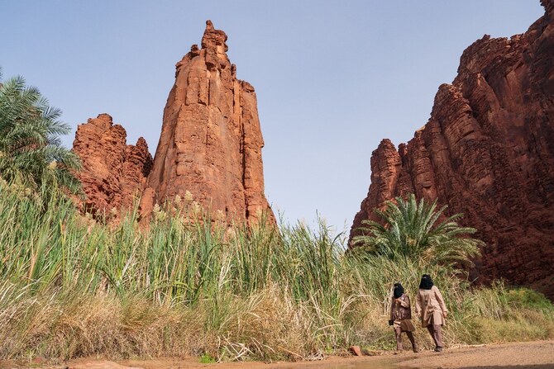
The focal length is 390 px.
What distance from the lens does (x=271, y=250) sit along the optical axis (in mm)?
5762

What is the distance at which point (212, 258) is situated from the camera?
573cm

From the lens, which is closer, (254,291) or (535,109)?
(254,291)

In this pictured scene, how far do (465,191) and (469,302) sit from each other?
33.4m

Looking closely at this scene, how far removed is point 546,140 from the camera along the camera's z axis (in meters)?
31.3

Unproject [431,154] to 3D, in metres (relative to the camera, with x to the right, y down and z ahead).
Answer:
(18.39, -3.55, 46.00)

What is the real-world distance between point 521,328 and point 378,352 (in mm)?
6994

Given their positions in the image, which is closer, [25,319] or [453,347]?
[25,319]

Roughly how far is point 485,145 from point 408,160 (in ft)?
44.0

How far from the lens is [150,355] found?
4270 millimetres

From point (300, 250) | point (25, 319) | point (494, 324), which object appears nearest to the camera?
point (25, 319)

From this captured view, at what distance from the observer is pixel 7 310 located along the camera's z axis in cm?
359

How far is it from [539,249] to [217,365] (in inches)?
1251

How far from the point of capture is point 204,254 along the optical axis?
5668mm

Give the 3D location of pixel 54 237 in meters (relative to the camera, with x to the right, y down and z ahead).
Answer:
(-2.97, 0.71, 5.15)

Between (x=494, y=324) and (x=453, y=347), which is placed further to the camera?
(x=494, y=324)

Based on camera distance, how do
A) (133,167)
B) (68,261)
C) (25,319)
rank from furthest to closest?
(133,167) > (68,261) > (25,319)

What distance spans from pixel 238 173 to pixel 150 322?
23.6m

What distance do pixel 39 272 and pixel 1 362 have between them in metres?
1.33

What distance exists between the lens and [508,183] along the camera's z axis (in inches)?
1340

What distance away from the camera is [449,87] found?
4581cm

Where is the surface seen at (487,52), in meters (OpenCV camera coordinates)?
(23.47, -14.76, 43.03)

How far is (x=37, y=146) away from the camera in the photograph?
12961 millimetres
